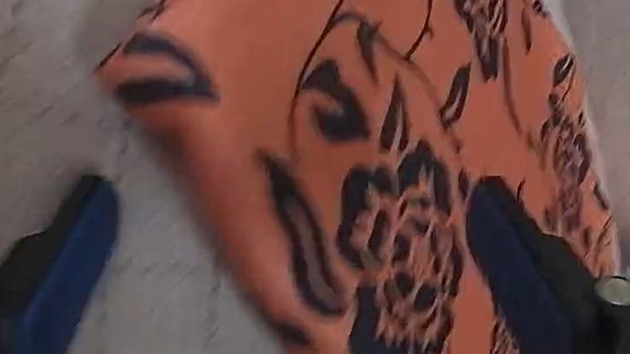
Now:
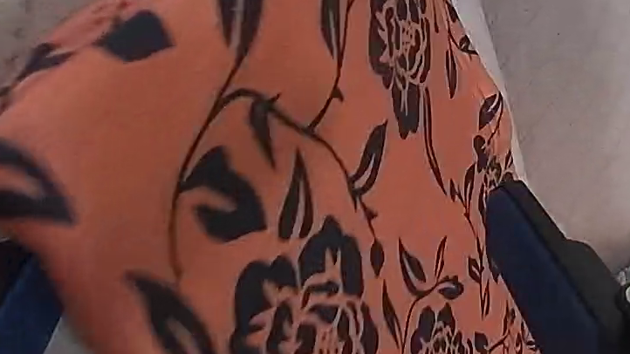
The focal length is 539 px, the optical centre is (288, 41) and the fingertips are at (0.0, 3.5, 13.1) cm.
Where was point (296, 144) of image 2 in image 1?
[394, 68]
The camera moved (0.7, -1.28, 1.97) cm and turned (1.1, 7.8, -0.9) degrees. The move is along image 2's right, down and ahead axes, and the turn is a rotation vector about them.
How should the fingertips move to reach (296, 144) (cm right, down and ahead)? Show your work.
Match in image 1: (394, 68)
Lens distortion: small
With the camera's turn undone = (394, 68) rotated by (-1.1, -7.8, 0.9) degrees = (319, 79)
Disparity in y = 79 - 144 = -65 px
Pixels from centre = 79 - 41 = 38 px
Depth = (focal length * move down - pixels from centre * move ahead) / disparity = (539 * (-1.28) - 38 * 1.97) / (-65) = (-689.92 - 74.86) / (-65) = -764.78 / (-65) = 11.8 cm
Right of the camera = (x - centre x) * depth / focal length = (296 - 288) * 11.8 / 539 = 0.2 cm
Down from the camera = (y - centre y) * depth / focal length = (144 - 41) * 11.8 / 539 = 2.3 cm
From the fingertips = (right, down, depth) - fingertips = (0.2, 2.3, 11.8) - (0.0, 3.5, 13.1) = (0.2, -1.2, -1.3) cm
Between the fingers? maybe
